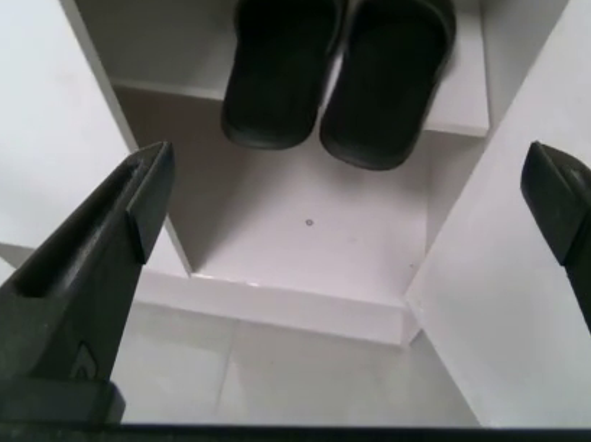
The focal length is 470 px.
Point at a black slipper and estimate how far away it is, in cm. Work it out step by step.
Location: (291, 7)
Opposite edges: (238, 45), (331, 59)
Size in pixels = sqrt((331 - 238)^2 + (59 - 45)^2) = 94 px
True size ≈ 6.9 cm
Distance = focal length * true size / size in pixels = 470 * 6.9 / 94 = 34.5 cm
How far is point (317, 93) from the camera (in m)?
0.334
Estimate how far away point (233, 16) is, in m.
0.391
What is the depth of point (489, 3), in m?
0.372
